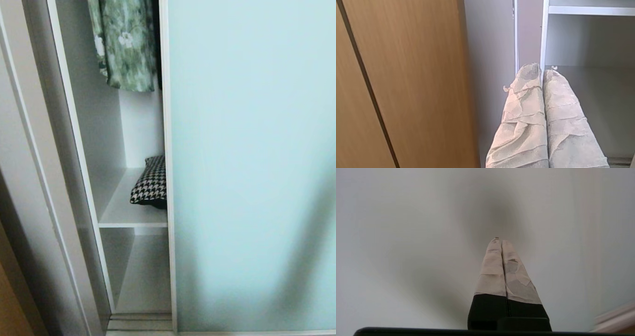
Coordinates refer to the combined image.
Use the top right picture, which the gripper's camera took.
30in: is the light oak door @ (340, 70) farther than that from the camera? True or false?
False
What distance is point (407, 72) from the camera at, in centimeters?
43
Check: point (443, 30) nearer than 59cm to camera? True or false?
True
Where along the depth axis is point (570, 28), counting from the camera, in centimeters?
110
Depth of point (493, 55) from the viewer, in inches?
22
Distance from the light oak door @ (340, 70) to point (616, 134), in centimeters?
80
